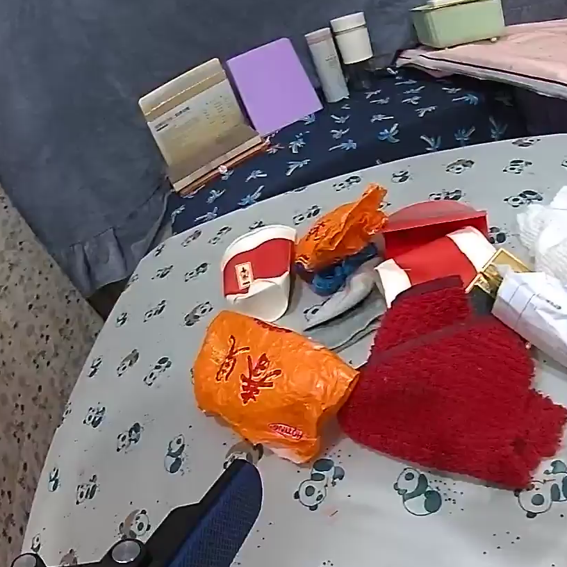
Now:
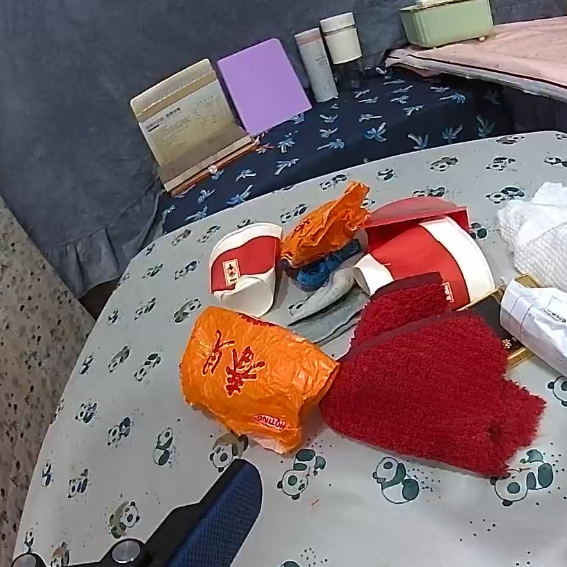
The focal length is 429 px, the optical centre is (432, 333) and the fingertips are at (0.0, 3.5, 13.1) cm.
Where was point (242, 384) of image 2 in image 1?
[258, 392]
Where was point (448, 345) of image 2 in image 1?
[471, 356]
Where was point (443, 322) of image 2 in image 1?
[466, 331]
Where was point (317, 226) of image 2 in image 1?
[335, 230]
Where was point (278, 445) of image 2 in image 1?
[295, 454]
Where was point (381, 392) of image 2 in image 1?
[401, 403]
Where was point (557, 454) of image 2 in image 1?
out of view
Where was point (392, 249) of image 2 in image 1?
[411, 253]
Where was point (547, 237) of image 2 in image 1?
out of view
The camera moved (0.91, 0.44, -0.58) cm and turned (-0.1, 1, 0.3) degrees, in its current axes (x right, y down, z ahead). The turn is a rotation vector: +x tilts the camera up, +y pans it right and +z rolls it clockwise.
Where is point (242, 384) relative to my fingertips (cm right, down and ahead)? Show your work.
Match in image 1: (258, 392)
Lens distortion: too large to triangulate
Depth by eye: about 25.8 cm
Right of the camera: about -12.3 cm
Down from the camera: about 3.4 cm
Offset = (right, down, depth) - fingertips = (-12.3, 3.4, 25.8) - (0.0, 3.5, 13.1) = (-12.3, -0.1, 12.7) cm
If I closed now, would that point be between the fingertips? no
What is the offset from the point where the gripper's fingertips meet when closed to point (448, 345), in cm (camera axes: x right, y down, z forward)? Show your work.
Match in image 1: (471, 356)
Lens distortion: small
Without the rotation = (471, 356) rotated by (0.1, -1, -0.3) degrees = (464, 355)
Parallax in x = 464 - 448 = 16 px
Pixels from centre = 464 - 432 = 32 px
Depth = (focal length * move right - pixels from centre * move ahead) / parallax = (429 * 0.91 - 32 * (-0.58)) / 16 = (390.39 - (-18.56)) / 16 = 408.95 / 16 = 25.6 cm
Right of the camera = (x - centre x) * depth / focal length = (448 - 432) * 25.6 / 429 = 1.0 cm
Down from the camera = (y - centre y) * depth / focal length = (345 - 333) * 25.6 / 429 = 0.7 cm
Offset = (right, down, depth) - fingertips = (1.0, 0.7, 25.6) - (0.0, 3.5, 13.1) = (1.0, -2.8, 12.5) cm
If I closed now, would that point be between the fingertips? no
